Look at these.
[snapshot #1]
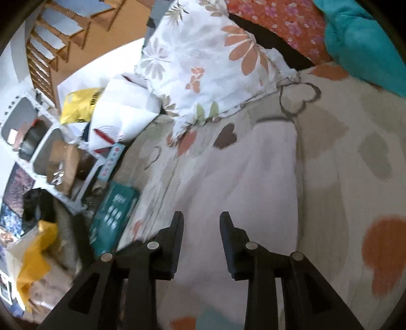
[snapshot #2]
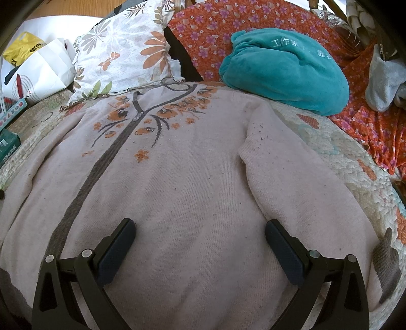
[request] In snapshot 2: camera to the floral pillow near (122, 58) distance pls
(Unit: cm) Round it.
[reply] 33 centimetres
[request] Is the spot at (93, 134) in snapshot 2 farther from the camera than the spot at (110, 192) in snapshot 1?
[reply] No
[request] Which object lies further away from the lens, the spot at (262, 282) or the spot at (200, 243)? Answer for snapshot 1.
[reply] The spot at (200, 243)
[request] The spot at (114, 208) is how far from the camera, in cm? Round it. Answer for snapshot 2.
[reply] 11 centimetres
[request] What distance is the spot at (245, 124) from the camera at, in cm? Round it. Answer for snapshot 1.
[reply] 32 centimetres
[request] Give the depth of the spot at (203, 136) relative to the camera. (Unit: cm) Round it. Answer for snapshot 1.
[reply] 42 centimetres
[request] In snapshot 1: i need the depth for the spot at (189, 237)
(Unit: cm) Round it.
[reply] 21 centimetres
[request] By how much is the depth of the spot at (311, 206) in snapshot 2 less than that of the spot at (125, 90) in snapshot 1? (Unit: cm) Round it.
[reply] 52 centimetres
